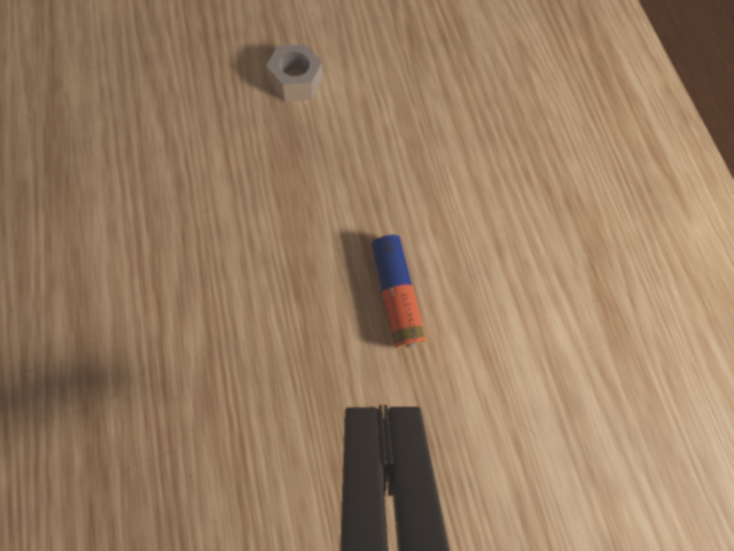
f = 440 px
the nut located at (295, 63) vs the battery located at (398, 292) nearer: the battery
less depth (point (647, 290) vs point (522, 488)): point (522, 488)
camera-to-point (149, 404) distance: 23.9 centimetres
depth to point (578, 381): 26.6 centimetres
